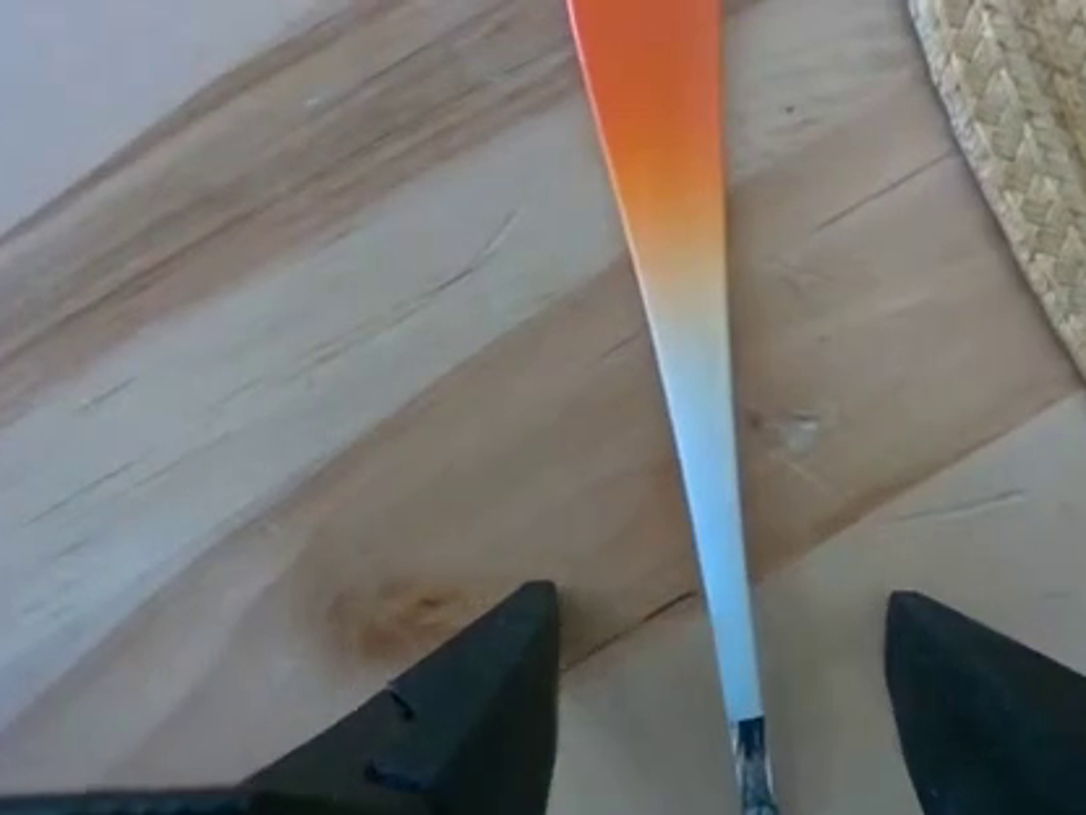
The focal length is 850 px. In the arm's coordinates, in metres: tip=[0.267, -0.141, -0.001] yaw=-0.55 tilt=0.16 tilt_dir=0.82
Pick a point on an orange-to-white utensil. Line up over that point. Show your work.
Orange-to-white utensil: pixel (690, 340)
Going straight down, the gripper lands at: (735, 625)
Error right in the picture ≈ -0.006 m
Error up in the picture ≈ 0.036 m
Picture right, in the arm's axes = (cos(yaw), sin(yaw)) = (cos(-0.55), sin(-0.55)) = (0.853, -0.523)
Picture up, in the arm's axes = (-sin(yaw), cos(yaw)) = (0.523, 0.853)
Move = error right · picture right + error up · picture up = -0.006 · (0.853, -0.523) + 0.036 · (0.523, 0.853) = (0.014, 0.034) m
Target = tip + move = (0.267, -0.141) + (0.014, 0.034) = (0.281, -0.107) m
Length of the move = √(0.014² + 0.034²) = 0.037 m
Lined up before the move (within 0.02 m)? 0.037 ≥ 0.02, so no
